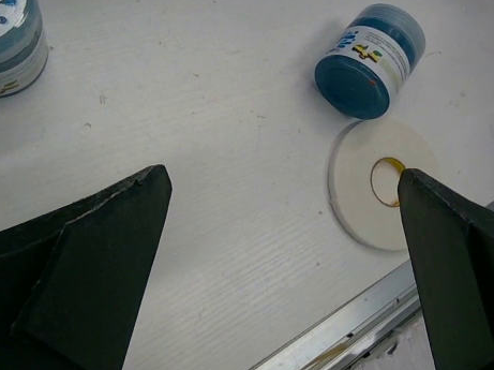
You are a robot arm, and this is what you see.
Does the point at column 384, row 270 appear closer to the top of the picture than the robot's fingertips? No.
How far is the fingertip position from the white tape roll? About 226 millimeters straight-line.
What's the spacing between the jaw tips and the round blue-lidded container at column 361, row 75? It measures 171 millimeters.
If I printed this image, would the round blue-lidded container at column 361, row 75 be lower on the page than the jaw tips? No.
